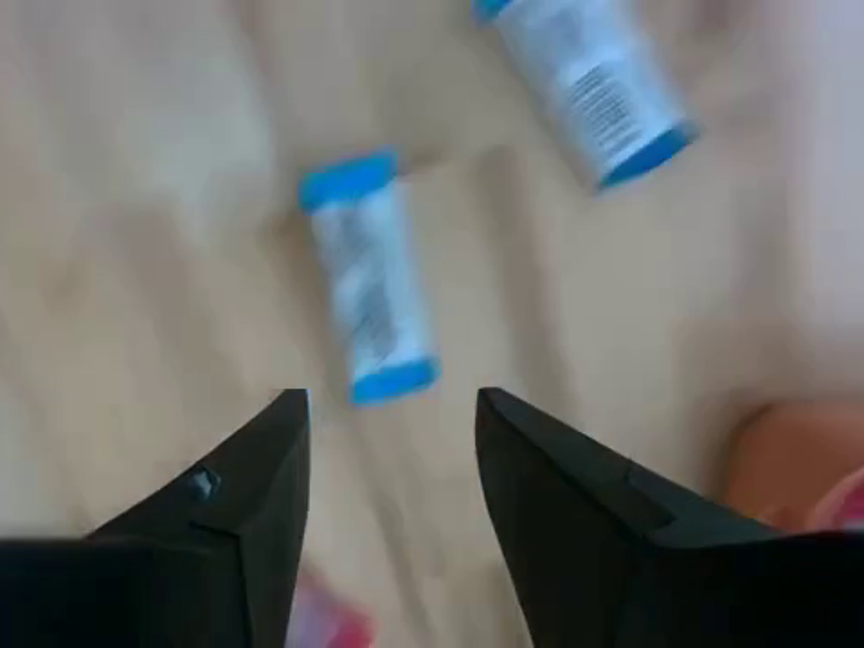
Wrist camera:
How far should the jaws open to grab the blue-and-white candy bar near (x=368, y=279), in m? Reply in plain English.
A gripper closing on the blue-and-white candy bar near (x=368, y=279) needs an opening of about 0.034 m.

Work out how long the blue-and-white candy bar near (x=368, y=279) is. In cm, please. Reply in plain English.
End to end, the blue-and-white candy bar near (x=368, y=279) spans about 9.4 cm.

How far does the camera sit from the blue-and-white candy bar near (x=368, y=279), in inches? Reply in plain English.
The depth of the blue-and-white candy bar near (x=368, y=279) is 8.7 in.

